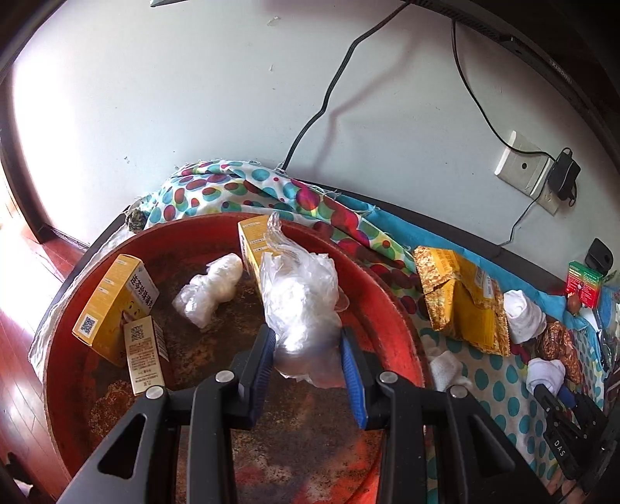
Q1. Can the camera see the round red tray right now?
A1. Yep

